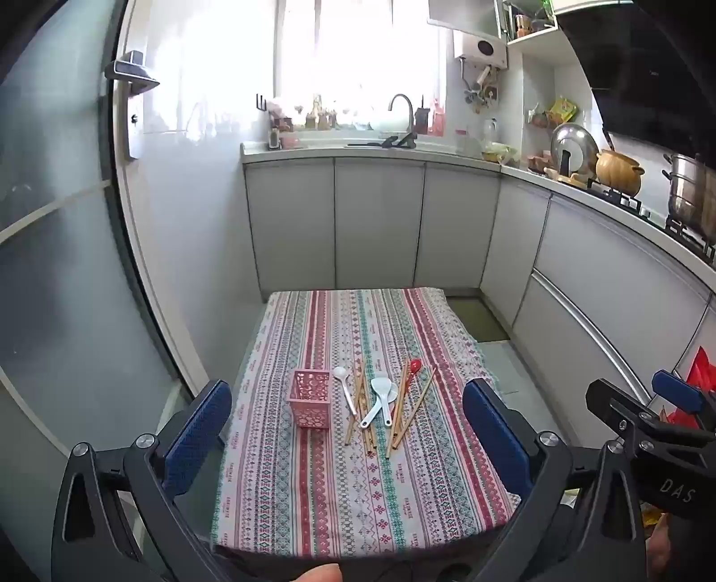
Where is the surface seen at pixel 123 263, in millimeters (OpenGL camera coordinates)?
(-328, 57, -296)

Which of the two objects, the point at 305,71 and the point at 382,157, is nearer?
the point at 382,157

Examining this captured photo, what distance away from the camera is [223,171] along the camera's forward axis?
0.856 metres

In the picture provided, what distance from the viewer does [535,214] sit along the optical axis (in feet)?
2.959

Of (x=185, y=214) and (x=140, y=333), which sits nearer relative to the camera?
(x=140, y=333)

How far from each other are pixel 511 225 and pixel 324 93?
1.400 metres

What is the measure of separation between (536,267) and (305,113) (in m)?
1.551

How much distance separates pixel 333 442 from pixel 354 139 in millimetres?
1626

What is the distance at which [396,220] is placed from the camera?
124.1 centimetres

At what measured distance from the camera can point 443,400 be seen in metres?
0.569

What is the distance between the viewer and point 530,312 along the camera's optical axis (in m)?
0.996

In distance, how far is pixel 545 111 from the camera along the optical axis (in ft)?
3.286

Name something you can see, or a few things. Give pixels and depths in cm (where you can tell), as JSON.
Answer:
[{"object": "pink lattice holder", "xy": [310, 399]}, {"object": "red spoon", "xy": [413, 368], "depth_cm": 64.6}, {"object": "striped tablecloth", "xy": [358, 502], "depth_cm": 38.2}, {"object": "white spoon", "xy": [347, 387], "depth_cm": 60.2}]

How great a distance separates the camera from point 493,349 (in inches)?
45.85

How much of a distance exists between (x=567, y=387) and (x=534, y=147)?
137.8 cm

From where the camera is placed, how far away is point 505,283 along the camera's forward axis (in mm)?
1198

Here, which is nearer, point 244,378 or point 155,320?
point 155,320

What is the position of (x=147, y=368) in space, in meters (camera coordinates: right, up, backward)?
(-0.329, -0.107, -0.349)
